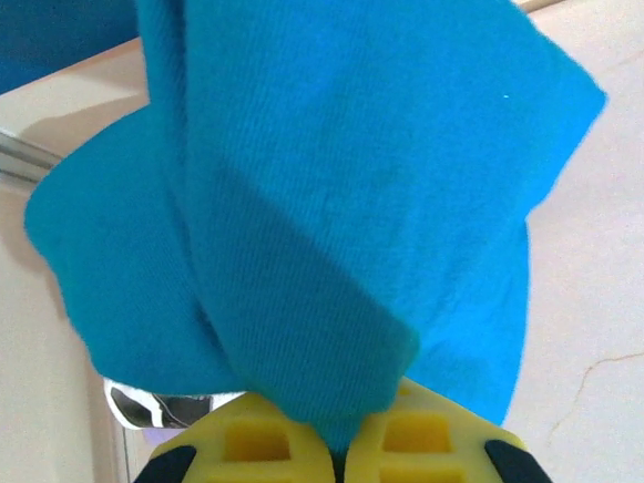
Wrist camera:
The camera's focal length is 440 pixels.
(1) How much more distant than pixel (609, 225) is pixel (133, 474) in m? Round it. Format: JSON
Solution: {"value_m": 0.08}
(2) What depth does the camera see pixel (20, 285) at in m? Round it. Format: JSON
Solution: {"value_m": 0.42}
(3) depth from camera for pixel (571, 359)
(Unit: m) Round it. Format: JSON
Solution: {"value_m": 0.32}
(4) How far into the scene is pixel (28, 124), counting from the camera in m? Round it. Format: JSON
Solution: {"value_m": 0.41}
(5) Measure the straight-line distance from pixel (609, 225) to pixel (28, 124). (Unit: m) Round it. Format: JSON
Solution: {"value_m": 0.52}
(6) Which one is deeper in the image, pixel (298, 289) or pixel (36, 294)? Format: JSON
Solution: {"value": "pixel (36, 294)"}
